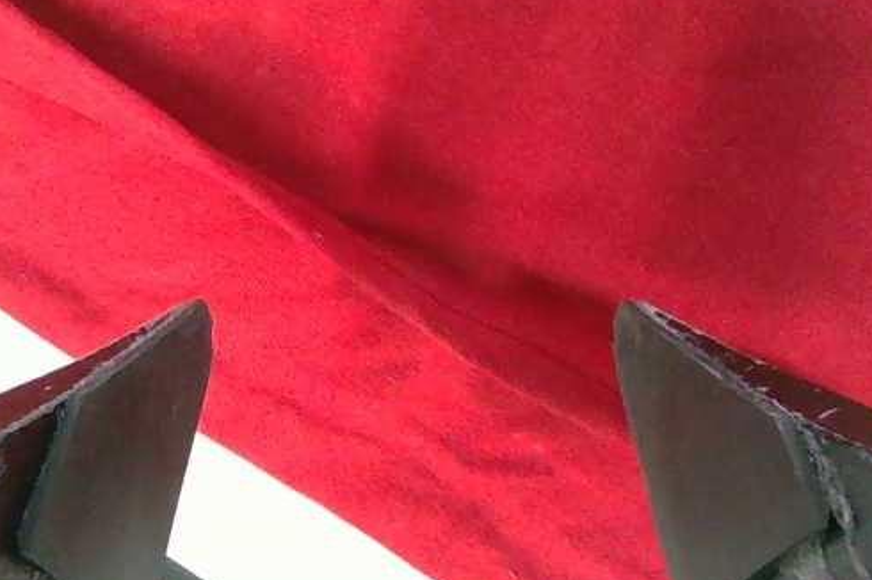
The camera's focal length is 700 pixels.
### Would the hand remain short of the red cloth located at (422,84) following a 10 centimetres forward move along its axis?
no

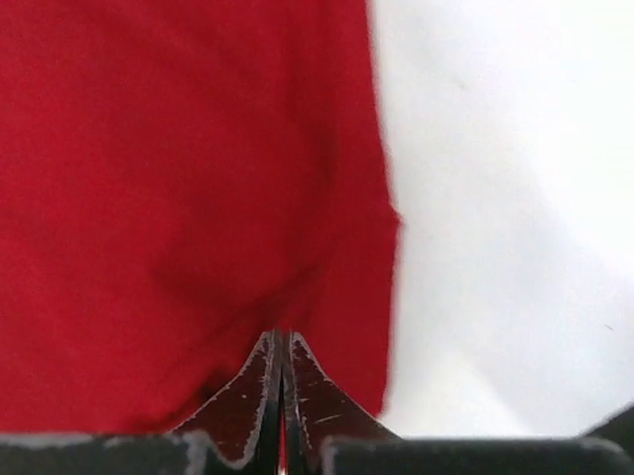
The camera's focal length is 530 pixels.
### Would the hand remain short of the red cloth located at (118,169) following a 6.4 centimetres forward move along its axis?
yes

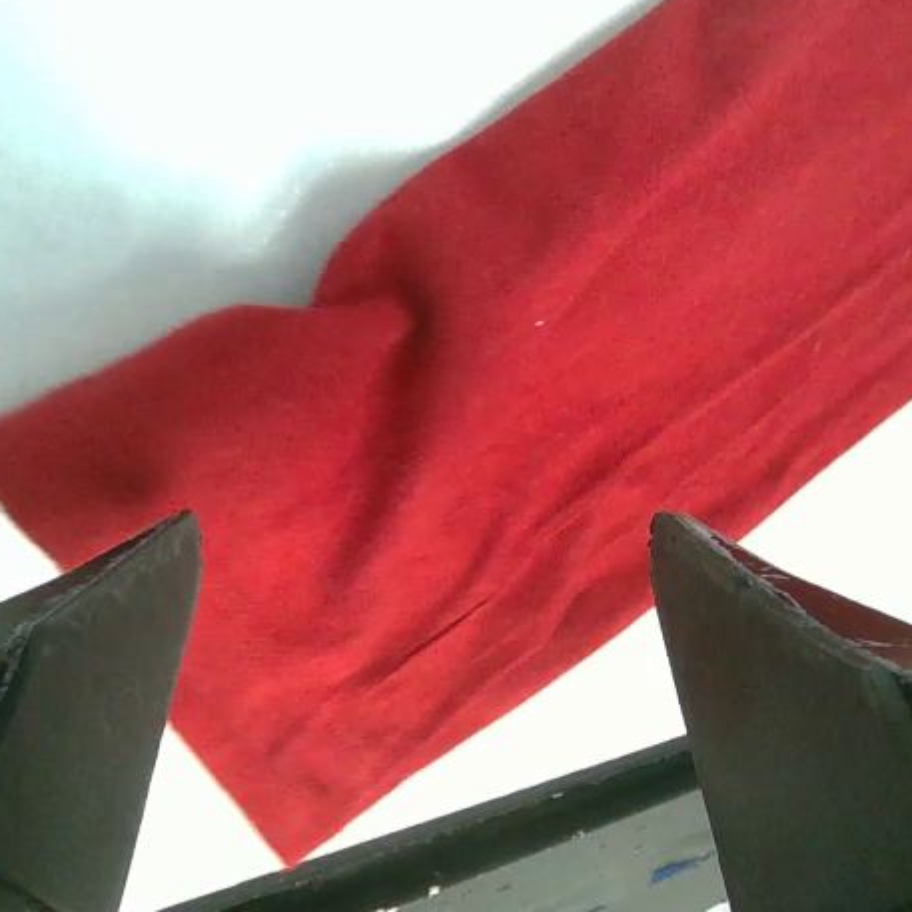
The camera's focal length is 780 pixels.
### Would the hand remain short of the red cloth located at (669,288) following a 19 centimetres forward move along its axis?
no

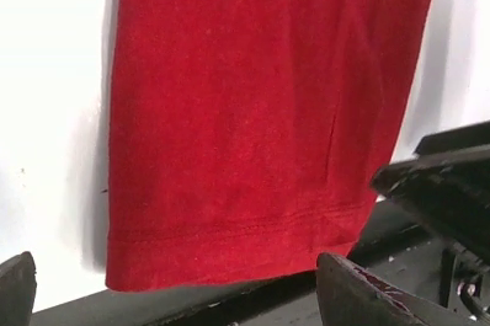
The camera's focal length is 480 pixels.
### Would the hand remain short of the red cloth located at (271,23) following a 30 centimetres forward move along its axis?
no

